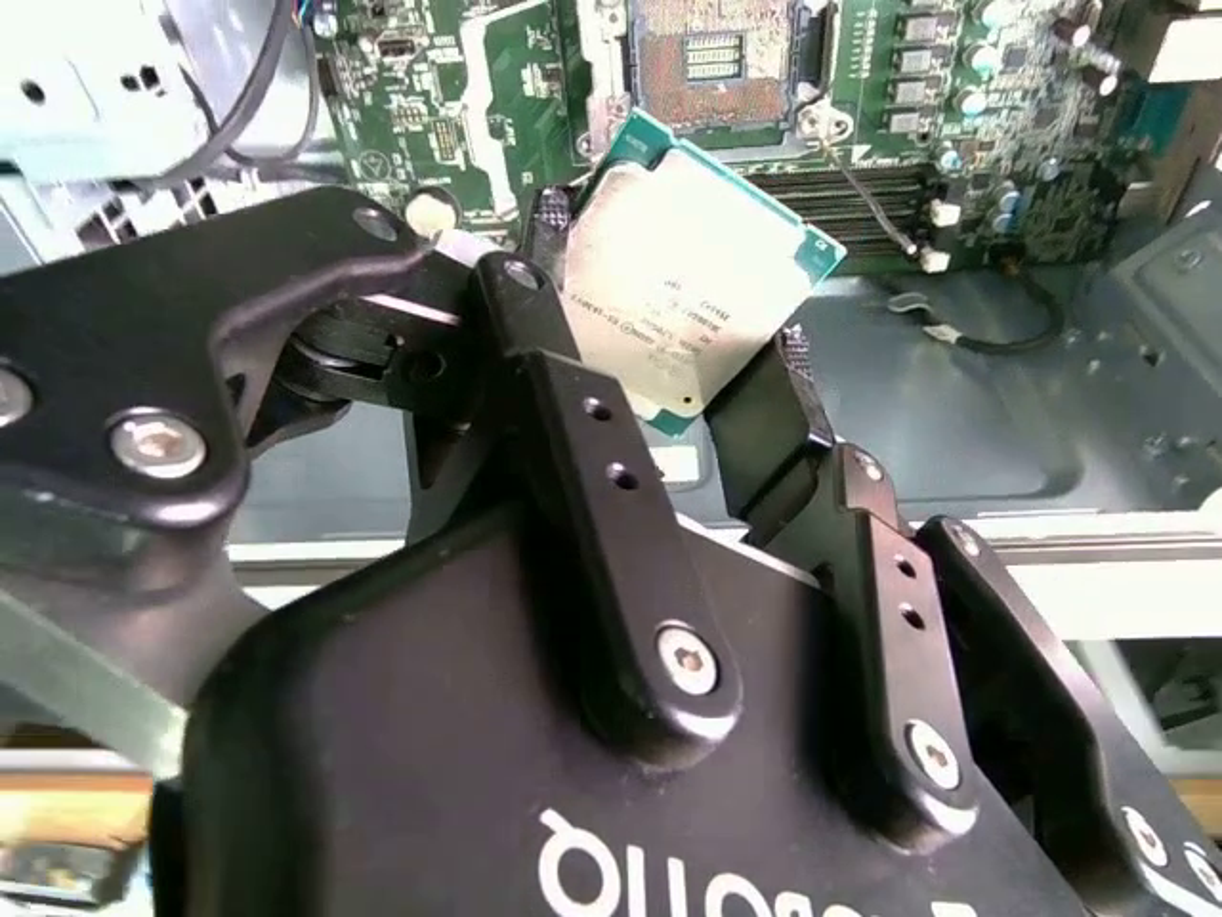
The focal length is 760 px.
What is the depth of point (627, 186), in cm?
13.3
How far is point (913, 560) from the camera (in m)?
0.103
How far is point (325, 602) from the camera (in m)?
0.063
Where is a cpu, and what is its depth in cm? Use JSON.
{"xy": [697, 266], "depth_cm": 14.2}
